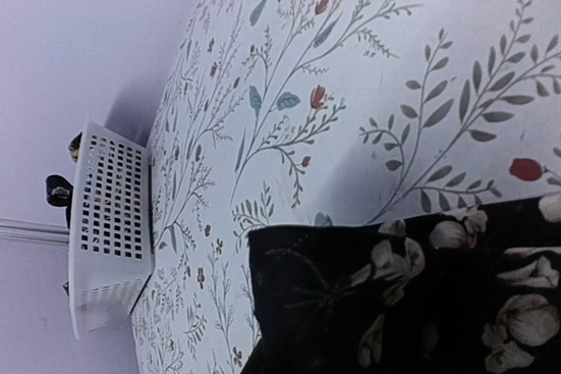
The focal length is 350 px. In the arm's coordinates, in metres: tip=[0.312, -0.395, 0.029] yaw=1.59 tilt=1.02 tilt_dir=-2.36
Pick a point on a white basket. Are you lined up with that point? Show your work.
White basket: pixel (109, 253)
Spot straight below the gripper: (384, 336)
Error right in the image ~ -0.342 m
Error up in the image ~ 0.021 m
Image right, in the arm's axes = (cos(yaw), sin(yaw)) = (cos(1.59), sin(1.59)) = (-0.019, 1.000)
Image up, in the arm's axes = (-sin(yaw), cos(yaw)) = (-1.000, -0.019)
Move = error right * image right + error up * image up = -0.342 * (-0.019, 1.000) + 0.021 * (-1.000, -0.019) = (-0.015, -0.342) m
Target = tip + move = (0.312, -0.395) + (-0.015, -0.342) = (0.297, -0.737) m
Length of the move = sqrt((-0.015)**2 + (-0.342)**2) = 0.342 m
Lined up (within 0.02 m)? 0.342 >= 0.02, so no
